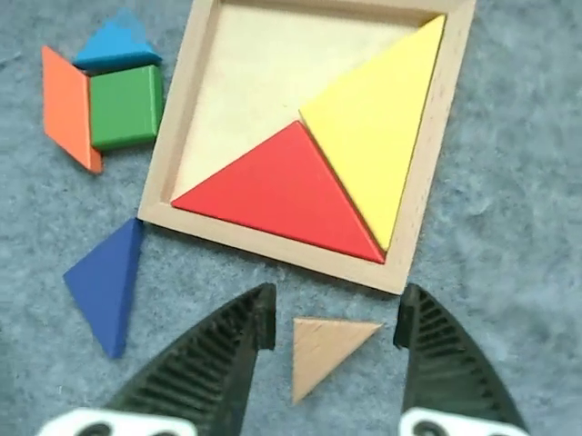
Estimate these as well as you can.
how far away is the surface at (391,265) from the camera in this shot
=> About 15.7 centimeters from the camera.
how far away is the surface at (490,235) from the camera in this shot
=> About 15.7 centimeters from the camera.
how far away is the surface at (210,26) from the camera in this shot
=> About 18.8 centimeters from the camera.
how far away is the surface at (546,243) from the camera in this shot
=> About 15.2 centimeters from the camera.
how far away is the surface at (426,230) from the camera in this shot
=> About 16.3 centimeters from the camera.
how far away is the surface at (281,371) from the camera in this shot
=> About 17.2 centimeters from the camera.
